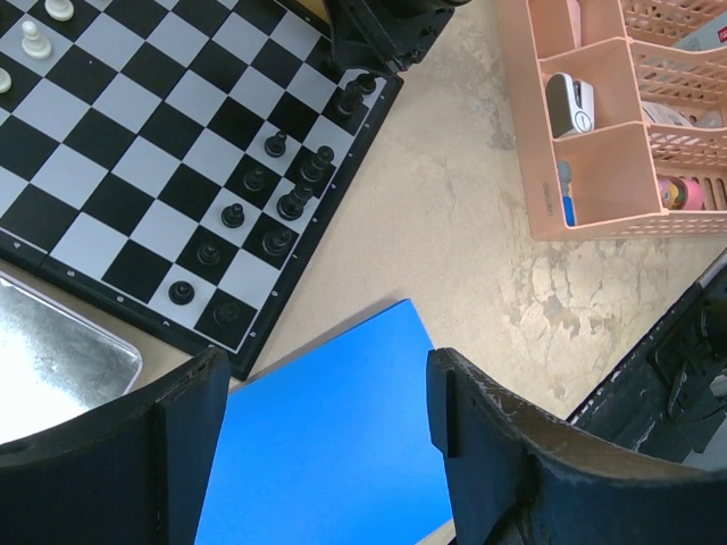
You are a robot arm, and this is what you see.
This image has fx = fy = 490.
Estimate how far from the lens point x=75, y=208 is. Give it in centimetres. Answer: approx. 30 cm
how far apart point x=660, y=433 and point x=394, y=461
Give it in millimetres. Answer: approx. 290 mm
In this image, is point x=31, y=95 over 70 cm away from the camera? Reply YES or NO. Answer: NO
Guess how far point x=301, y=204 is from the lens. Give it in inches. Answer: approx. 14 in
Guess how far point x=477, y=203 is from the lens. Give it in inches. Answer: approx. 18 in
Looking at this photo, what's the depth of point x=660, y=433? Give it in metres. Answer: approx. 0.47 m
